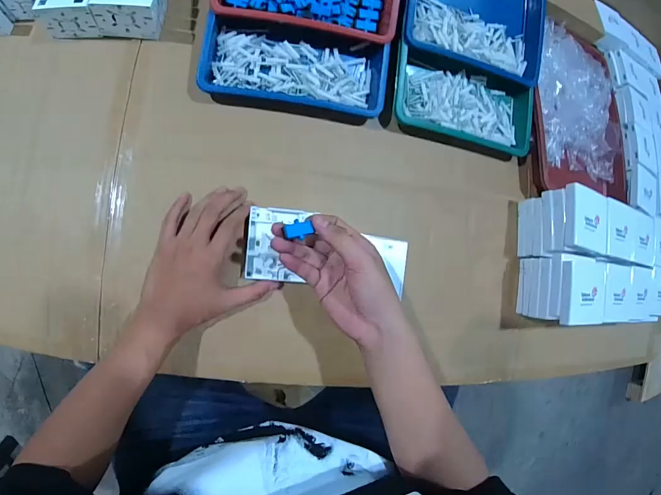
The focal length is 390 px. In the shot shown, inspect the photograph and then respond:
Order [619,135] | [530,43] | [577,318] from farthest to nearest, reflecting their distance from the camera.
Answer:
[619,135] > [530,43] > [577,318]

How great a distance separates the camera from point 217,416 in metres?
0.414

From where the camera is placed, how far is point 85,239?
0.416 meters

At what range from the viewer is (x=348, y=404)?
500mm

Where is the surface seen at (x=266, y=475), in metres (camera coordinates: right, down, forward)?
(-0.055, 0.220, 0.322)

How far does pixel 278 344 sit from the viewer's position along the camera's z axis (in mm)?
466

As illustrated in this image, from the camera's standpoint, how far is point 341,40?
47.5cm

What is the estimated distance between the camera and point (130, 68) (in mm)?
434

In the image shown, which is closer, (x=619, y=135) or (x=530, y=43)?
(x=530, y=43)

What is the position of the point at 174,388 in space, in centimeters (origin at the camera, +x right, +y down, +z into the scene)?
(-19.0, 17.7, 43.2)

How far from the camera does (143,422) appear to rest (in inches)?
15.86

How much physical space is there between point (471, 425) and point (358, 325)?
131.2 centimetres

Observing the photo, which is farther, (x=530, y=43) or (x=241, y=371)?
(x=530, y=43)

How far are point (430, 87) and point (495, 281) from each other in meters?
0.300

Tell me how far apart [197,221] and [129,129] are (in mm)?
165

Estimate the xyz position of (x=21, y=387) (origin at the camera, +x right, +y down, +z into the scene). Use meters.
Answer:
(-1.028, 0.480, 0.936)

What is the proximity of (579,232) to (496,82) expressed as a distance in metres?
0.267

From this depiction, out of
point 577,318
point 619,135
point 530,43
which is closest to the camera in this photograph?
point 577,318

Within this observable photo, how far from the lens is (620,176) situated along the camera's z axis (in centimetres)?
59.9

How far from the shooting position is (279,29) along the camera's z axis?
17.98 inches

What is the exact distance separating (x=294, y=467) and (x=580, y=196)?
0.497 m

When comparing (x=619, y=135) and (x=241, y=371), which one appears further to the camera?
(x=619, y=135)

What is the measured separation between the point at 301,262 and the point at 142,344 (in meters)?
0.188
